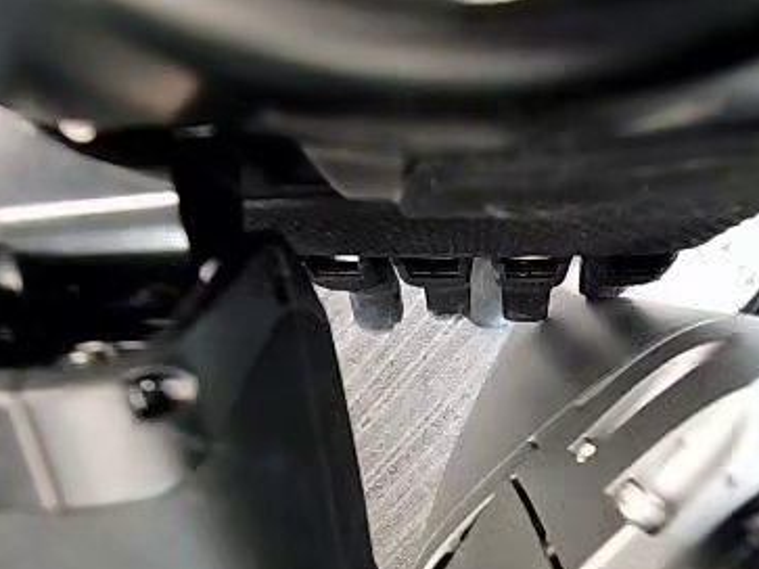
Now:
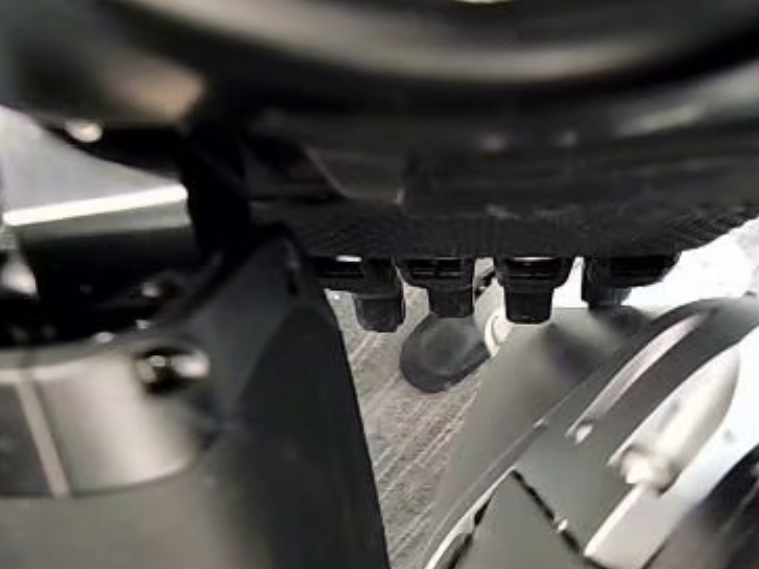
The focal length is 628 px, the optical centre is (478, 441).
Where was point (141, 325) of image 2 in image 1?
on the gripper
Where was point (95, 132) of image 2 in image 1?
moved
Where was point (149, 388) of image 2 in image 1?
moved
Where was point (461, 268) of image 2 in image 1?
on the gripper
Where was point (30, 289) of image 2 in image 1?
on the gripper
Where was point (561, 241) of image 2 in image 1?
on the gripper
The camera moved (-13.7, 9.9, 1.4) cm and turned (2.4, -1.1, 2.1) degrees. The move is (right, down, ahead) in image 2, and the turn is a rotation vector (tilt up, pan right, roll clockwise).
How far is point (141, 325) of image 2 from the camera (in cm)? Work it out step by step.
Same point in image 1: it moves with the camera, so can't triangulate
Estimated depth ≈ 4.7 cm
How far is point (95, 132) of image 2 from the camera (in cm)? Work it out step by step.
Same point in image 1: it moved, so can't triangulate
Estimated depth ≈ 5.0 cm
